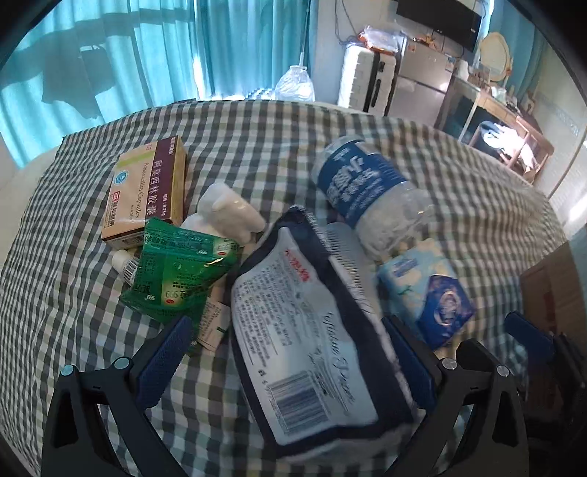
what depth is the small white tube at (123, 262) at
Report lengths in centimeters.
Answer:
14.8 centimeters.
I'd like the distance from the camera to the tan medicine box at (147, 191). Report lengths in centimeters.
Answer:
Roughly 16.1 centimeters.
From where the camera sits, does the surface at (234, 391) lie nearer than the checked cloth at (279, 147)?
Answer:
Yep
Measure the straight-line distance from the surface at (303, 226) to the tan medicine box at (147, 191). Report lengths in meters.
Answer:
Looks like 0.144 meters.
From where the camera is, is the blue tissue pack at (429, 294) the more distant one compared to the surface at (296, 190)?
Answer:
Nope
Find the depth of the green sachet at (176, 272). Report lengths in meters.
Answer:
Looks like 0.119 meters.
